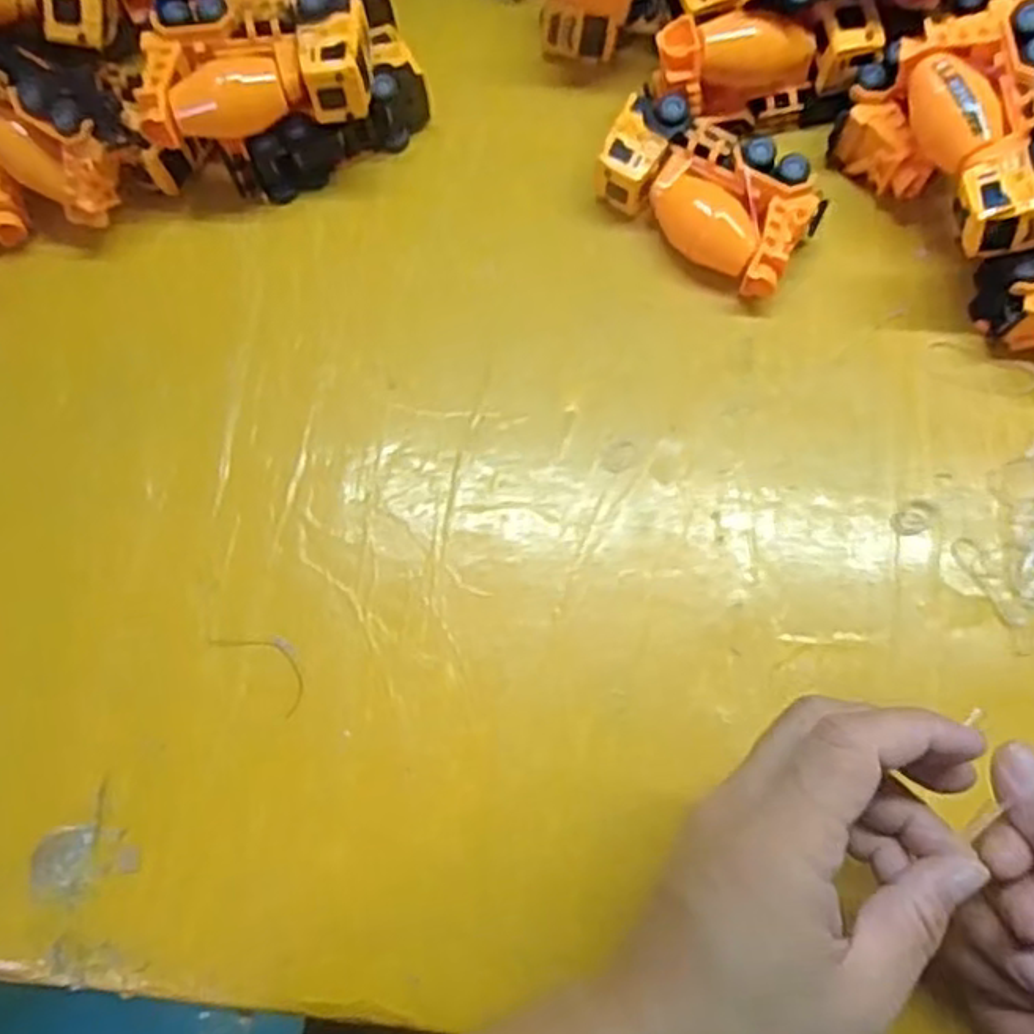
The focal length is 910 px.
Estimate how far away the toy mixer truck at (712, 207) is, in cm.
43.2
